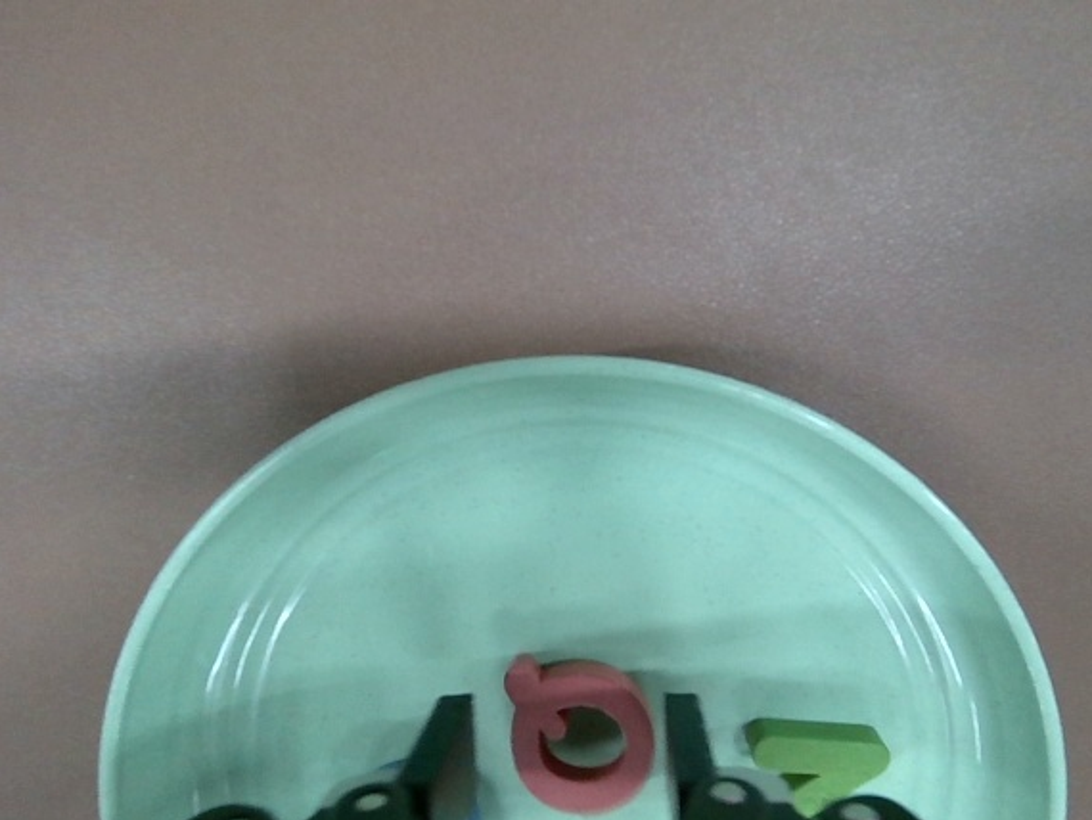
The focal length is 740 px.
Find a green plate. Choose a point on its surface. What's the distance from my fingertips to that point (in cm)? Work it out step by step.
Where the fingertips would meet: pixel (566, 732), depth ≈ 16.4 cm
Green plate: pixel (663, 522), depth ≈ 16.1 cm
Ahead = object depth - fingertip depth = 16.1 - 16.4 = -0.3 cm
Right of the fingertips ≈ 2.1 cm
Down from the fingertips ≈ -4.7 cm
Straight-line distance = sqrt(ahead^2 + right^2 + down^2) = sqrt((-0.3)^2 + 2.1^2 + (-4.7)^2) = 5.2 cm
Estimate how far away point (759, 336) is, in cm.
15.7
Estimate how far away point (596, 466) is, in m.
0.158
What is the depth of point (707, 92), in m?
0.148
